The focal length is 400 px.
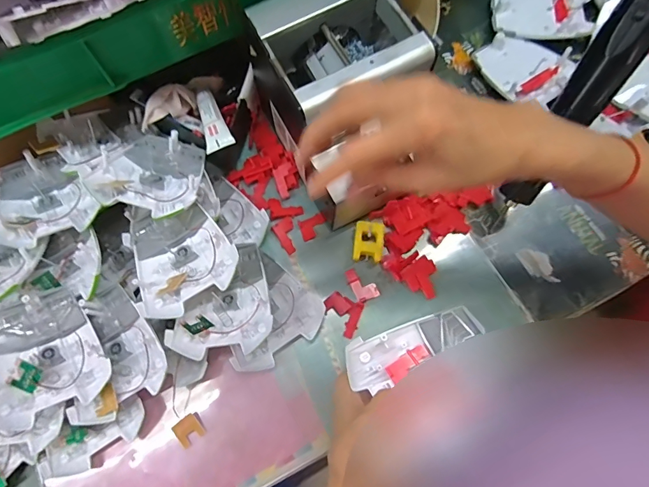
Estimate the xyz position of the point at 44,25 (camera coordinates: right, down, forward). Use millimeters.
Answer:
(-210, -163, 281)

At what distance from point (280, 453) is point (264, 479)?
0.026 m

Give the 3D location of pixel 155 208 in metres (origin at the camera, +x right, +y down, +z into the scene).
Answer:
(-0.154, -0.032, 0.348)

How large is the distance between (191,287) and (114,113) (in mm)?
246

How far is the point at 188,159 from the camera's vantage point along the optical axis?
1.312 feet

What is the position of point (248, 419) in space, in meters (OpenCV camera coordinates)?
(-0.074, 0.170, 0.381)

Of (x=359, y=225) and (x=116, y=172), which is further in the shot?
(x=359, y=225)

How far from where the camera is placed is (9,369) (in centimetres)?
32.3

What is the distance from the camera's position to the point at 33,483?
0.357 m

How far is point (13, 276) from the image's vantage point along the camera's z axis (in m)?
0.347

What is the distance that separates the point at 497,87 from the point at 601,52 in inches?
5.32

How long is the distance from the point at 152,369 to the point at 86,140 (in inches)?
10.05

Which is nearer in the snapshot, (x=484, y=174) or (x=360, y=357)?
(x=484, y=174)

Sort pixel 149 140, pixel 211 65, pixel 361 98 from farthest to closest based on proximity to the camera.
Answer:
pixel 211 65
pixel 149 140
pixel 361 98

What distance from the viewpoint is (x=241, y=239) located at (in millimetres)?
420

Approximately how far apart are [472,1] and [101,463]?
0.673 metres

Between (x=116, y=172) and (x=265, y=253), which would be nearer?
(x=116, y=172)

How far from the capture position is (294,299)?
1.305 ft

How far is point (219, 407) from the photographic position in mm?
383

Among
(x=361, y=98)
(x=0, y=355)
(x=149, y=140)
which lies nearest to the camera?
(x=361, y=98)

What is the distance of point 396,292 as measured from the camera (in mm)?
417

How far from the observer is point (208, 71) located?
45.1 cm

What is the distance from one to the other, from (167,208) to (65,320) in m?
0.143
